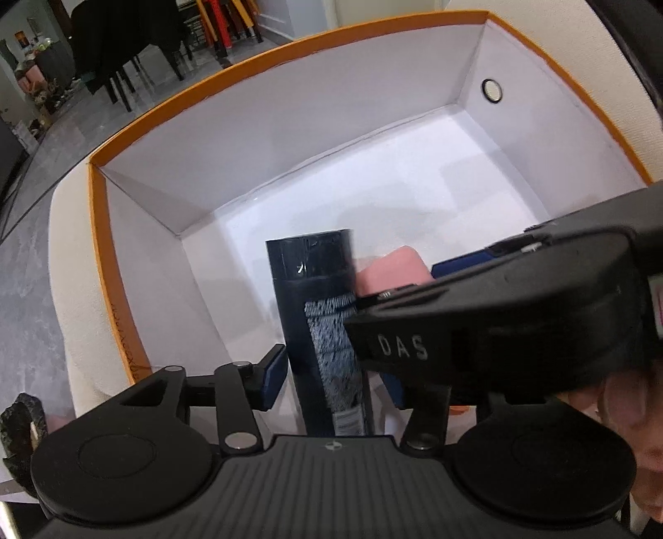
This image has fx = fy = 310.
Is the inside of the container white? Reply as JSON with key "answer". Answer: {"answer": "yes"}
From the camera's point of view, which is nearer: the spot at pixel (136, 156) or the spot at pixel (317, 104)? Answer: the spot at pixel (136, 156)
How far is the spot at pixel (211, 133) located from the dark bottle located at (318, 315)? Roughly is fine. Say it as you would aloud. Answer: five inches
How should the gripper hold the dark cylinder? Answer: Around its sides, gently but firmly.
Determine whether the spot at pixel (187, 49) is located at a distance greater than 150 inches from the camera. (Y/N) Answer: N
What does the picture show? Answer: A black gripper reaches into a white-lined container with orange trim, around a dark cylindrical item with a pink object behind it.
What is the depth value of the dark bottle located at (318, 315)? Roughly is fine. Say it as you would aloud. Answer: five inches
